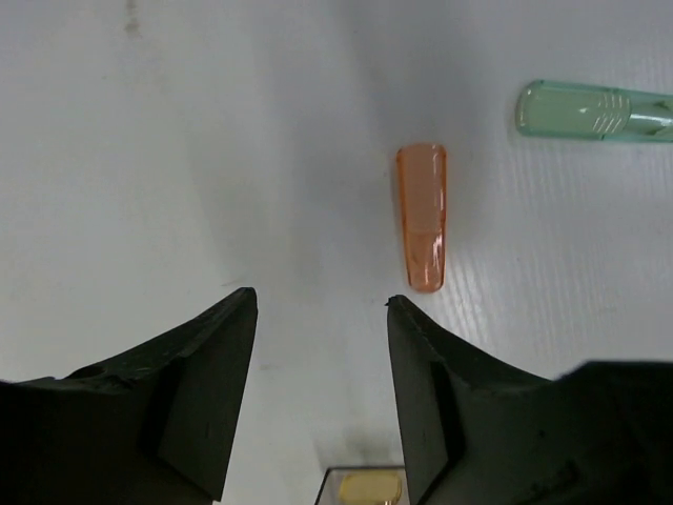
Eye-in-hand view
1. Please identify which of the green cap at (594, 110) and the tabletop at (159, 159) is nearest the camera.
That's the green cap.
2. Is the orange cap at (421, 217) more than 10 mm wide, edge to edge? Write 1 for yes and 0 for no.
1
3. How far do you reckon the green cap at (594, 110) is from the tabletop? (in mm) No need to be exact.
Around 250 mm.
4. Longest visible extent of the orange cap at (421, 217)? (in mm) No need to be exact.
84 mm end to end.
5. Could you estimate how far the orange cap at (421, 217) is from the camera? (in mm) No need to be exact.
It's 231 mm away.
